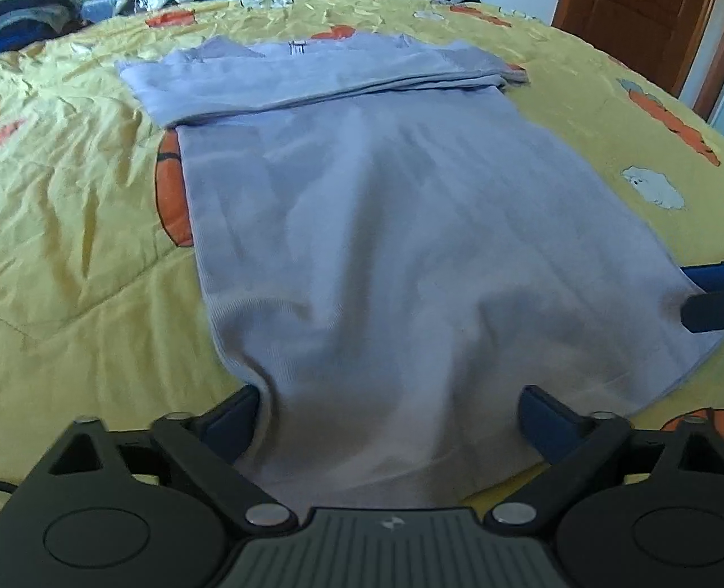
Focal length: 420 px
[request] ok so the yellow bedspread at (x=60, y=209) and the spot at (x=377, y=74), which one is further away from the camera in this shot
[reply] The more distant is the spot at (x=377, y=74).
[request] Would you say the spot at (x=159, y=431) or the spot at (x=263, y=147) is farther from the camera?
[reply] I'd go with the spot at (x=263, y=147).
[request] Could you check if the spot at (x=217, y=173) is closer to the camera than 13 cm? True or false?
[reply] false
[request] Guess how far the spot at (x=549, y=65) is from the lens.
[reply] 49.6 cm.
